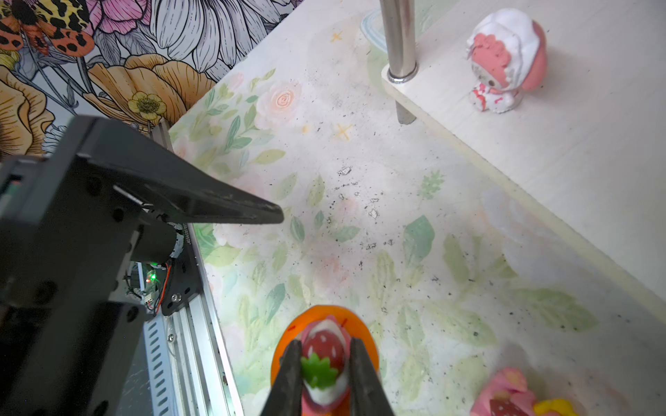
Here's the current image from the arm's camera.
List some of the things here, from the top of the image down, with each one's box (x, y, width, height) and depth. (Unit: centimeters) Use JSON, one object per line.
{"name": "pink and white figurine", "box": [467, 9, 80, 104], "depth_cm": 14.8}
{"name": "orange round object", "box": [271, 305, 108, 111], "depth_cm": 11.4}

